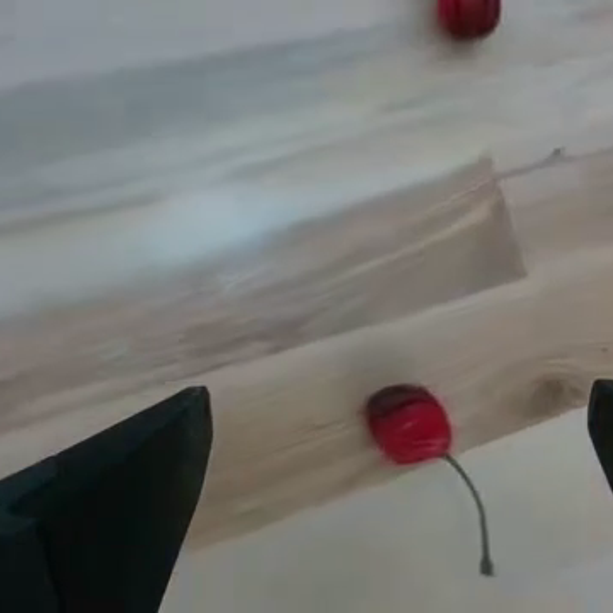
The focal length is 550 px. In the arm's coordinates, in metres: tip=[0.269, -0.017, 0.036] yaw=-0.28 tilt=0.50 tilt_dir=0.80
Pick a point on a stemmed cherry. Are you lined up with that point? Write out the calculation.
Stemmed cherry: pixel (407, 423)
Where the gripper would land: (342, 394)
Error right in the image ≈ 0.015 m
Error up in the image ≈ -0.007 m
Image right, in the arm's axes = (cos(yaw), sin(yaw)) = (cos(-0.28), sin(-0.28)) = (0.961, -0.276)
Image up, in the arm's axes = (-sin(yaw), cos(yaw)) = (0.276, 0.961)
Move = error right · image right + error up · image up = 0.015 · (0.961, -0.276) + (-0.007) · (0.276, 0.961) = (0.012, -0.011) m
Target = tip + move = (0.269, -0.017) + (0.012, -0.011) = (0.281, -0.028) m
Length of the move = √(0.012² + (-0.011)²) = 0.016 m
Lined up (within 0.02 m)? 0.016 < 0.02, so yes
